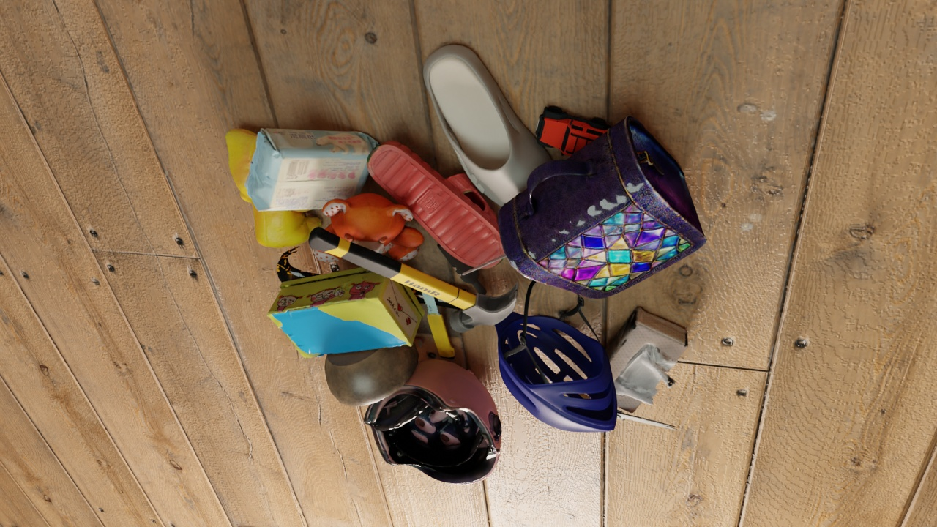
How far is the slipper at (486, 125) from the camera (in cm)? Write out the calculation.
Opposite edges: (429, 55), (525, 188)
Physical size across the line of sight ≈ 21.9 cm
Size in pixels = √((525 − 429)² + (188 − 55)²) = 164 px
Focal length ≈ 670 px
Depth = focal length × physical size / size in pixels = 670 × 21.9 / 164 = 89.5 cm
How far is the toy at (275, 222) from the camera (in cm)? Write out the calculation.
Opposite edges: (226, 133), (305, 241)
Physical size across the line of sight ≈ 20.9 cm
Size in pixels = √((305 − 226)² + (241 − 133)²) = 134 px
Depth = focal length × physical size / size in pixels = 670 × 20.9 / 134 = 104.5 cm
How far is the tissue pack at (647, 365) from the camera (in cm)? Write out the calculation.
Opposite edges: (662, 317), (620, 409)
Physical size across the line of sight ≈ 15.9 cm
Size in pixels = √((662 − 620)² + (409 − 317)²) = 101 px
Depth = focal length × physical size / size in pixels = 670 × 15.9 / 101 = 105.5 cm
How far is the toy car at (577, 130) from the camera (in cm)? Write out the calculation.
Opposite edges: (540, 115), (605, 132)
Physical size across the line of sight ≈ 8.8 cm
Size in pixels = √((605 − 540)² + (132 − 115)²) = 67 px
Depth = focal length × physical size / size in pixels = 670 × 8.8 / 67 = 88.0 cm
